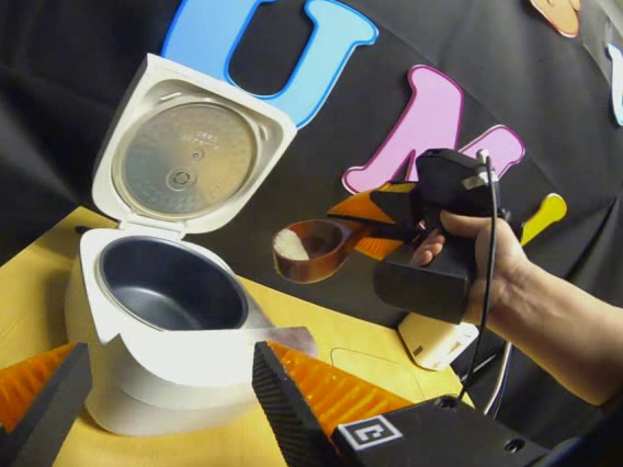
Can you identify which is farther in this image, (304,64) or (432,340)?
(432,340)

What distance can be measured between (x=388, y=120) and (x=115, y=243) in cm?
50.5

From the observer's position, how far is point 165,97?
33.8cm

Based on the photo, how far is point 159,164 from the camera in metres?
0.403

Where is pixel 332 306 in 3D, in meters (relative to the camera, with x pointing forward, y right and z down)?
(0.928, 0.067, 0.217)

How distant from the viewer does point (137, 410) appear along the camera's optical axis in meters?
0.250

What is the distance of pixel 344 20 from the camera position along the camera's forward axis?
1.581ft

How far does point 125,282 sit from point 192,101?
0.305 meters

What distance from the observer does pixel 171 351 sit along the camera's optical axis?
0.248 m

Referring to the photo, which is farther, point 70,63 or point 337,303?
point 337,303

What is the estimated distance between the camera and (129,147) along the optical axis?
0.357m

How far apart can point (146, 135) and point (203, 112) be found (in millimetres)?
76

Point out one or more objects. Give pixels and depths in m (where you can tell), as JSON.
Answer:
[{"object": "wooden spoon", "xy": [314, 248]}, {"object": "dark inner pot", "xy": [172, 285], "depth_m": 0.498}]

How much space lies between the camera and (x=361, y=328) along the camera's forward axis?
926 millimetres

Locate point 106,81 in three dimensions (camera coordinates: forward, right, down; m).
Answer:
(0.456, -0.321, -0.288)

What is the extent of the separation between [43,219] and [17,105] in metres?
0.312

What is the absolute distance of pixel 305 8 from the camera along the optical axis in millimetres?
459

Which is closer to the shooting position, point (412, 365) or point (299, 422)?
point (299, 422)
